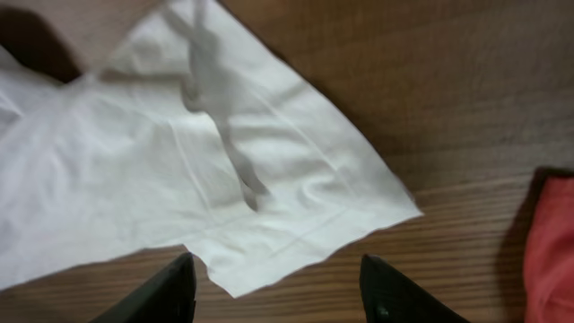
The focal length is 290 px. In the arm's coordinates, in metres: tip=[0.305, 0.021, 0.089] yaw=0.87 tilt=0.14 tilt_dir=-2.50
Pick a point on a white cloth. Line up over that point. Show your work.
White cloth: at (190, 149)
Spot straight below the gripper: (305, 160)
Offset right in the picture ~ -0.073 m
Offset up in the picture ~ 0.004 m
Picture right, in the arm's axes = (cos(yaw), sin(yaw)) = (cos(0.87), sin(0.87)) = (0.645, 0.764)
Picture up, in the arm's axes = (-sin(yaw), cos(yaw)) = (-0.764, 0.645)
Move = offset right * picture right + offset up * picture up = -0.073 * (0.645, 0.764) + 0.004 * (-0.764, 0.645) = (-0.050, -0.053) m
Target = tip + move = (0.305, 0.021) + (-0.050, -0.053) = (0.255, -0.032) m
Distance to move = sqrt((-0.050)**2 + (-0.053)**2) = 0.073 m
Lined up before moving (within 0.02 m)? 0.073 >= 0.02, so no
